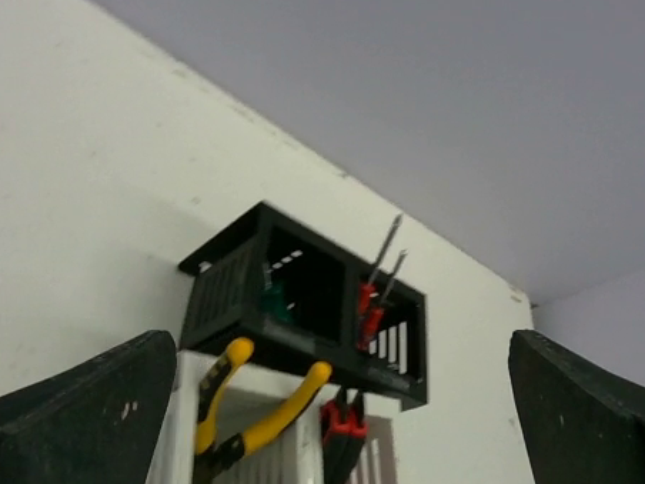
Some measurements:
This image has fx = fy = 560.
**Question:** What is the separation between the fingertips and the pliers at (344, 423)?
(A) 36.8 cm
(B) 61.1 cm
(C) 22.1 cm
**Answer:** C

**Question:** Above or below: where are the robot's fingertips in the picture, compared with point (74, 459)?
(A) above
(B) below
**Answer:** A

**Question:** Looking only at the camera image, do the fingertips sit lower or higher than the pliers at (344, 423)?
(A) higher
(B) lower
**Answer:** A

